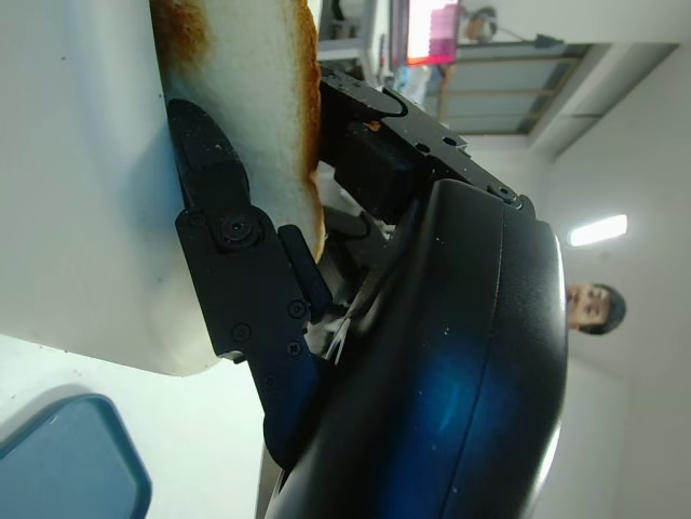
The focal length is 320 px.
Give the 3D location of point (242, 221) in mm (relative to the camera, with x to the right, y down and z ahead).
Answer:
(-22, -8, 78)

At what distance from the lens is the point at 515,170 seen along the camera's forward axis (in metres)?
4.458

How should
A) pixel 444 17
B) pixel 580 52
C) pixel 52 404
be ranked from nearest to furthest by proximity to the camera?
pixel 52 404
pixel 444 17
pixel 580 52

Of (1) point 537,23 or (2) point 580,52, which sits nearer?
(1) point 537,23

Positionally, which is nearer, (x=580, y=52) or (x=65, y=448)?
(x=65, y=448)

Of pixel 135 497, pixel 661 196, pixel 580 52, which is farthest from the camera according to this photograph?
pixel 580 52

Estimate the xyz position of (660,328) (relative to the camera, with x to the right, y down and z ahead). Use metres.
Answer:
(2.668, 0.607, 2.584)

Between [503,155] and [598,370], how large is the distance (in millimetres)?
2917

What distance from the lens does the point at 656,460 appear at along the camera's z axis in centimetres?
238.7

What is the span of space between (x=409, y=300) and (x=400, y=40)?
1.581m

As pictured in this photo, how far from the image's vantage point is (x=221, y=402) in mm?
427

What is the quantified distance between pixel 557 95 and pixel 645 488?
3873mm

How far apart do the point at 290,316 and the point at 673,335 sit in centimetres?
364.4

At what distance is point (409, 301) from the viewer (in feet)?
0.206

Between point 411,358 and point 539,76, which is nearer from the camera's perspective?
point 411,358

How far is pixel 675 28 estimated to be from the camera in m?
2.434

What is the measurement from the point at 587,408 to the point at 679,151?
7.732ft

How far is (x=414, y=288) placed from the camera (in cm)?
6.4

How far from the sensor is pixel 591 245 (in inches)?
134.75

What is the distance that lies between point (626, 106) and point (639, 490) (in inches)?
139.10

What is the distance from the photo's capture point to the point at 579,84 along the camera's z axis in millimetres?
3310

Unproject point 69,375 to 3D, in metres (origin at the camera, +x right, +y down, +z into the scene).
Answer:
(-0.187, 0.086, 0.227)

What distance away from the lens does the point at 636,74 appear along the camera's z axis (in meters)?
3.064
